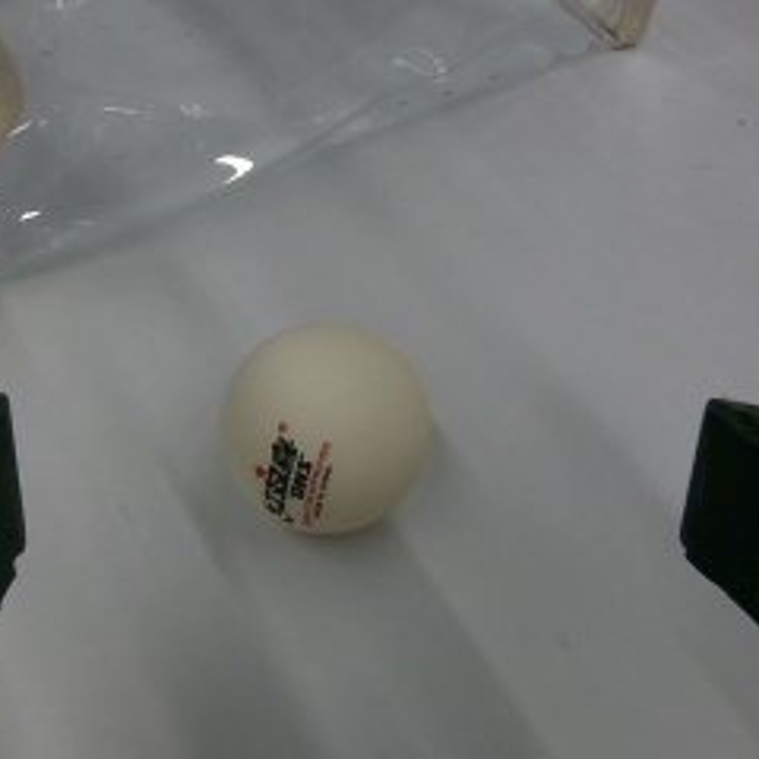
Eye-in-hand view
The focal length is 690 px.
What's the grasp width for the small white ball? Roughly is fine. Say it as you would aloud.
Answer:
Four centimetres
